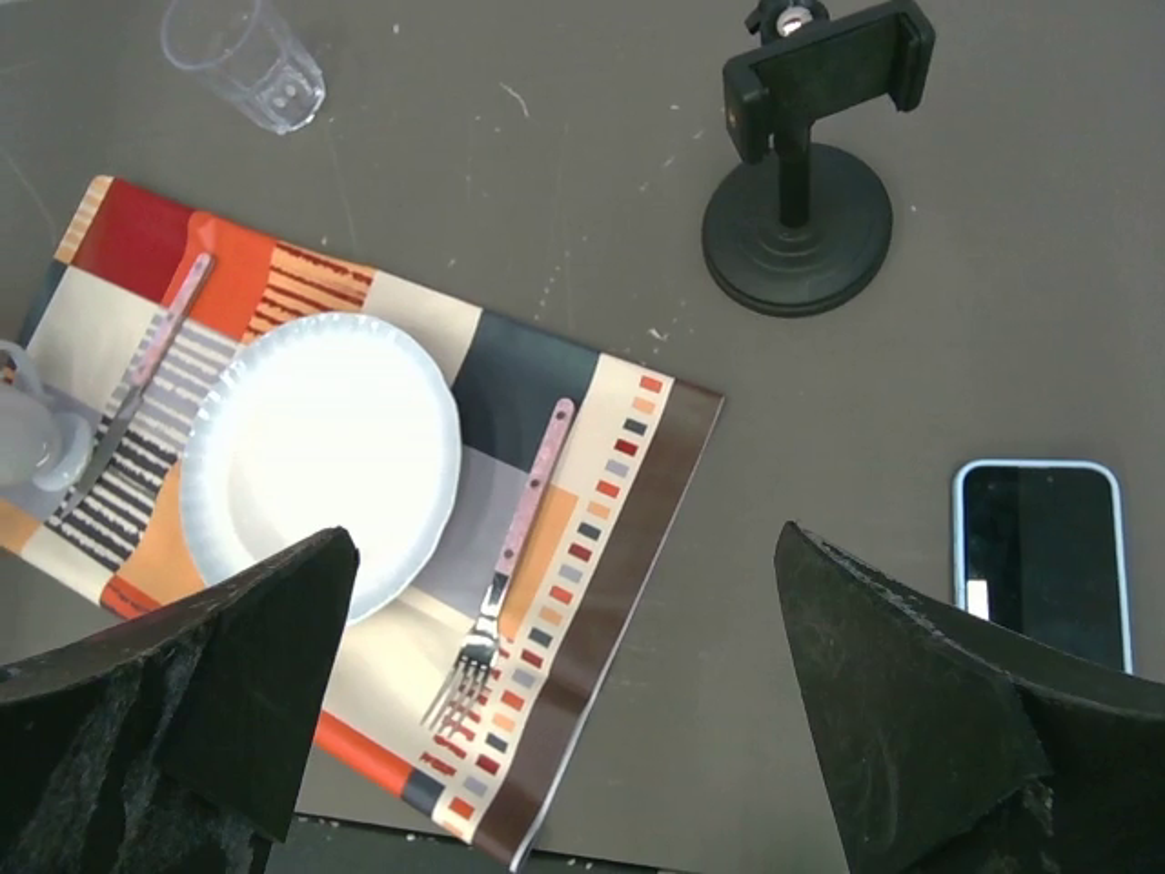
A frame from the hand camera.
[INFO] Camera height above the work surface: 0.427 metres
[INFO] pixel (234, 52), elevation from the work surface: 0.081 metres
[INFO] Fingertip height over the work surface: 0.284 metres
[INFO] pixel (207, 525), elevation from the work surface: 0.037 metres
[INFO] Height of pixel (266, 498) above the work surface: 0.020 metres
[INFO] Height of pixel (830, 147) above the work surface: 0.016 metres
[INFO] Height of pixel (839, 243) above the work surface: 0.018 metres
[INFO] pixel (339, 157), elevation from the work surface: 0.000 metres
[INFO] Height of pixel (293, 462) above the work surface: 0.018 metres
